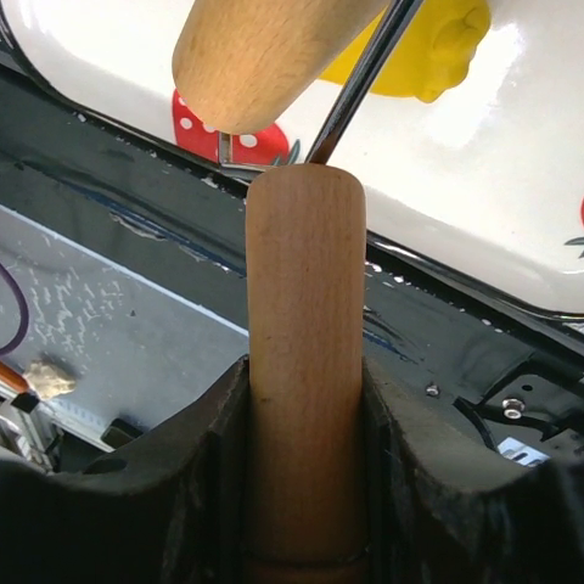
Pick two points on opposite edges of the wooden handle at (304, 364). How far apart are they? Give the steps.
Actual size ≈ 2.5 cm
Opposite edges: (250, 364), (361, 364)
Apparent size = 361 - 250 = 111 px
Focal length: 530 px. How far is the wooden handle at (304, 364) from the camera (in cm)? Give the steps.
Depth = focal length · actual size / apparent size = 530 · 2.5 / 111 = 11.9 cm
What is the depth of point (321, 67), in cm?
14.6
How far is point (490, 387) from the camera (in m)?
0.344
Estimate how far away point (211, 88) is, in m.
0.154
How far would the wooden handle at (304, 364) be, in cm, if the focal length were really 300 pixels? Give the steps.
Depth = focal length · actual size / apparent size = 300 · 2.5 / 111 = 6.8 cm
